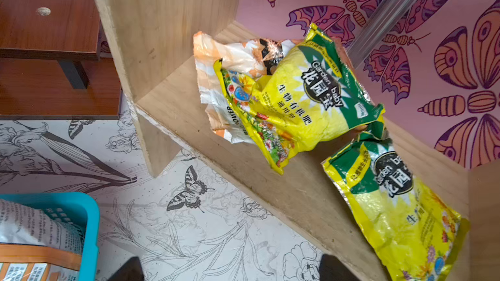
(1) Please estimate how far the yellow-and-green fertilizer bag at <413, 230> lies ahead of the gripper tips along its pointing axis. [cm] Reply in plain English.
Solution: Only counting the approach direction, the yellow-and-green fertilizer bag at <413, 230> is forward of the fingertip plane by 7.3 cm.
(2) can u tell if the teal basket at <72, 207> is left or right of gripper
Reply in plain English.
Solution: To bring the tool in line with the teal basket, nudge it left.
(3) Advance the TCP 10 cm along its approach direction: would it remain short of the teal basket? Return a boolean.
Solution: True
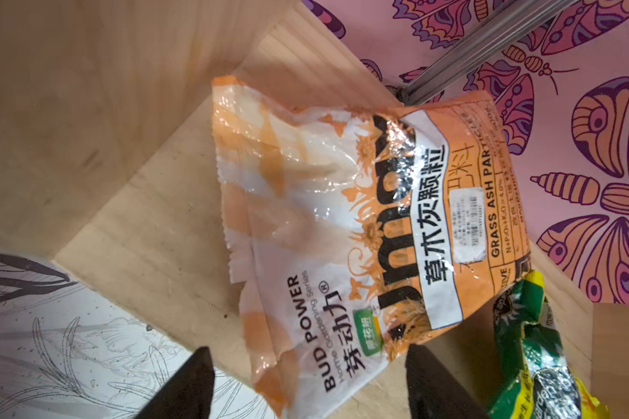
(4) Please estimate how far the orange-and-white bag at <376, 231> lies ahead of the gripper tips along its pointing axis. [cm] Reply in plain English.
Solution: Only counting the approach direction, the orange-and-white bag is forward of the fingertip plane by 6.0 cm.
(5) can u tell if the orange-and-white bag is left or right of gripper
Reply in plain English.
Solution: To bring the tool in line with the orange-and-white bag, nudge it right.
